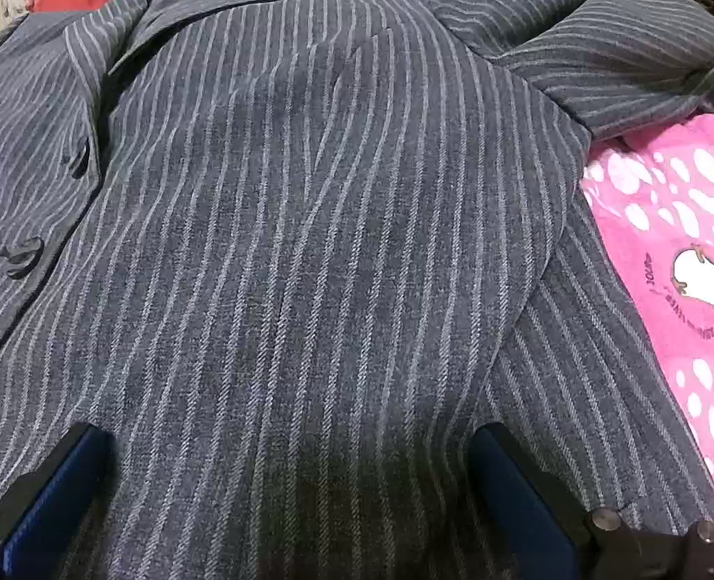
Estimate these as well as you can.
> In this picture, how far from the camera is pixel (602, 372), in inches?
4.4 inches
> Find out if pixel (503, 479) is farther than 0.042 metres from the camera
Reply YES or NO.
YES
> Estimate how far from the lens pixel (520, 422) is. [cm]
10.6 centimetres
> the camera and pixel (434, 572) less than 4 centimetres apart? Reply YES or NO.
NO
